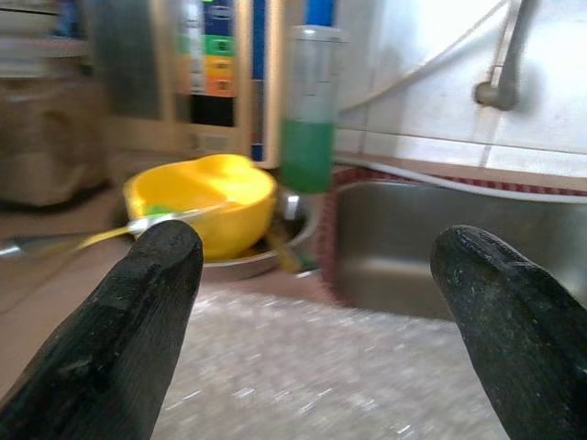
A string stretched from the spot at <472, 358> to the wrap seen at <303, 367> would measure 0.12 m.
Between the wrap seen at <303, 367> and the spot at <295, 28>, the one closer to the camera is the wrap seen at <303, 367>.
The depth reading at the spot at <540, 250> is 0.53 m.
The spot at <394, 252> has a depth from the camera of 0.55 m.
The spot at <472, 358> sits 0.09 m from the camera.
